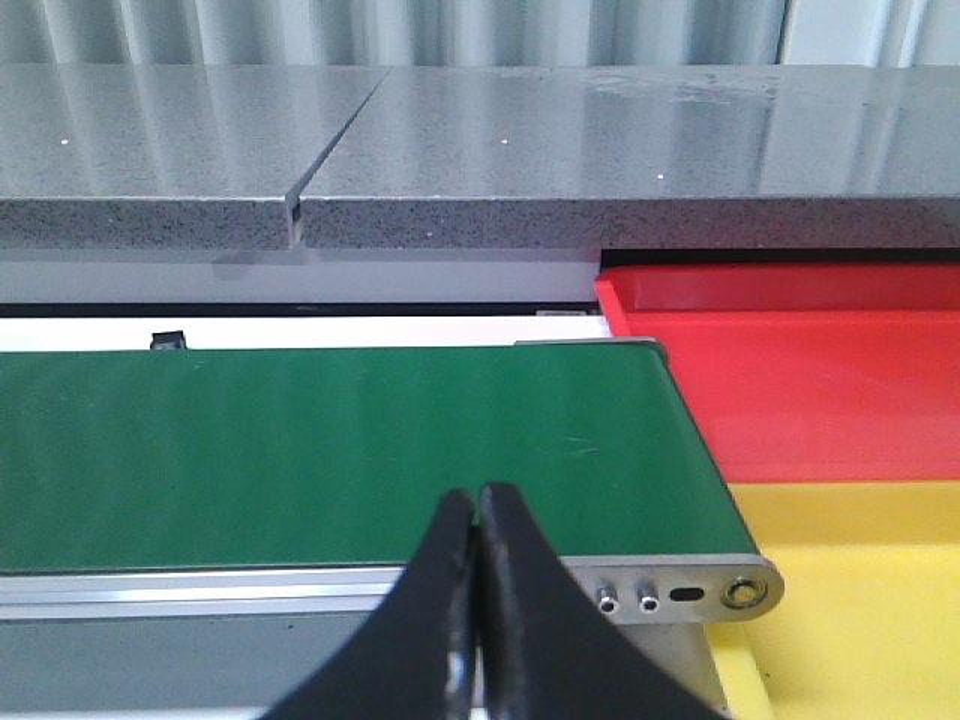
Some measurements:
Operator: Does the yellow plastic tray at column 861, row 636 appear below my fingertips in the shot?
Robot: yes
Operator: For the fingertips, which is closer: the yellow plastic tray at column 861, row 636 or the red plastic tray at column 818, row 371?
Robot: the yellow plastic tray
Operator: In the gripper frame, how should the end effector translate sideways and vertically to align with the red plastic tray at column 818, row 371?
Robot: right: 21.9 cm, down: 11.7 cm
